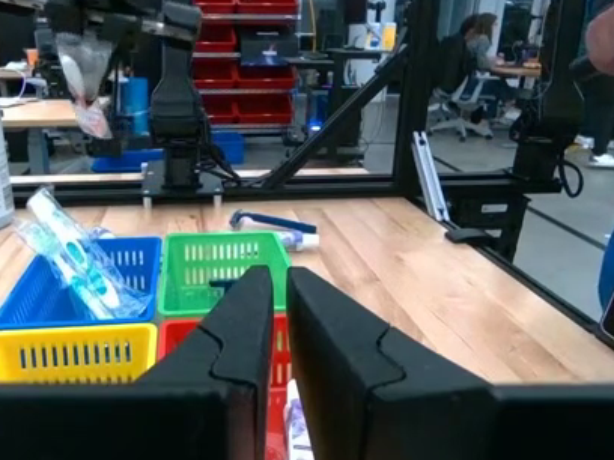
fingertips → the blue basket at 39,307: 33.6 cm
